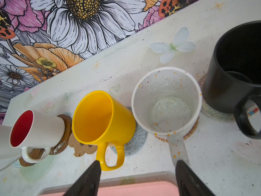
forward end effector travel left to the grey-blue coaster at (x=135, y=140):
116 mm
the grey-blue coaster at (x=135, y=140) offset from gripper (L/R):
left: 3 mm
jaw tips to the speckled cup at (x=166, y=100) forward along the approach axis:
146 mm
L/R of the speckled cup at (x=166, y=100) w.r.t. gripper:
right
